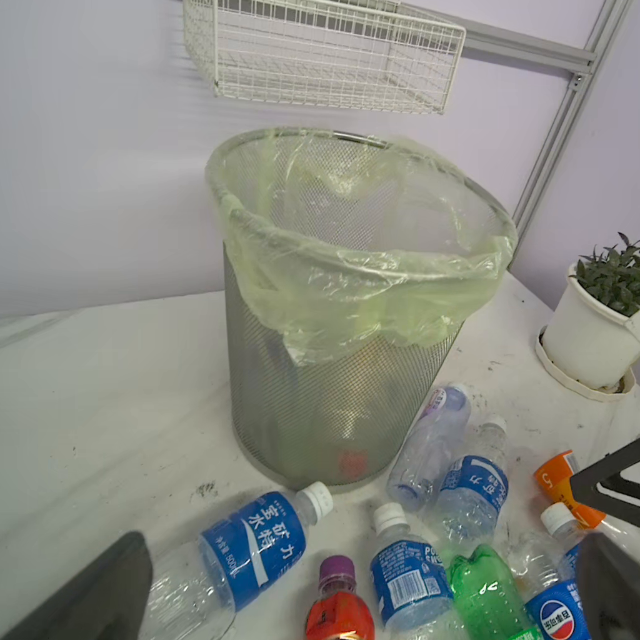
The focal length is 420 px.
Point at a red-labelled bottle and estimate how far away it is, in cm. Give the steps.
Location: (338, 634)
Edge pixels: (307, 619), (372, 619)
Apparent span = 372 - 307 = 65 px
Physical span: about 5.1 cm
Distance = focal length * physical span / apparent span = 420 * 5.1 / 65 = 33.0 cm
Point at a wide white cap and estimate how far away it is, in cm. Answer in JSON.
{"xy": [388, 515], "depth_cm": 40.3}
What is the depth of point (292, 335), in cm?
29.1
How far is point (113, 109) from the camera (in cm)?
48.6
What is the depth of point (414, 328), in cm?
28.6
